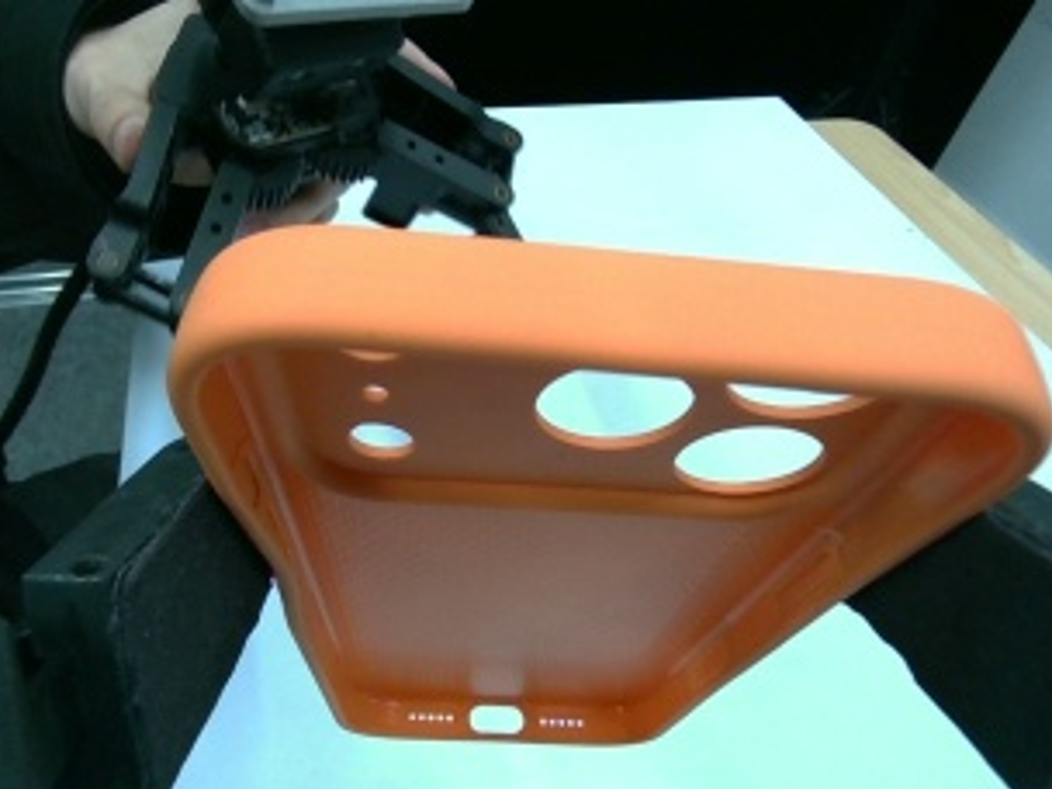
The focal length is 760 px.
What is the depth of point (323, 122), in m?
0.226
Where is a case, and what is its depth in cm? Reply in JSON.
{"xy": [586, 520], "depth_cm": 8.6}
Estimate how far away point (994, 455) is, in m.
0.062
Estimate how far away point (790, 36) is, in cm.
131.1
